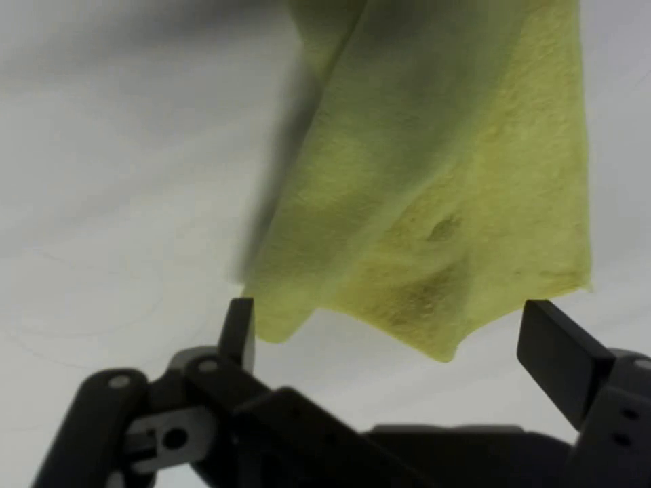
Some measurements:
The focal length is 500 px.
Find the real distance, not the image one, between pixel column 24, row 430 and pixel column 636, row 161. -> That's roughly 37.2 centimeters.
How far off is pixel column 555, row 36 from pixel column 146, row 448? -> It's about 21.5 centimeters.
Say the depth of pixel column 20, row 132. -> I'd estimate 19.8 centimeters.
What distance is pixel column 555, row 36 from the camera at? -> It's 21.2 centimeters away.
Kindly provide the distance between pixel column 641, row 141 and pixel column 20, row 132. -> ~29.3 centimeters
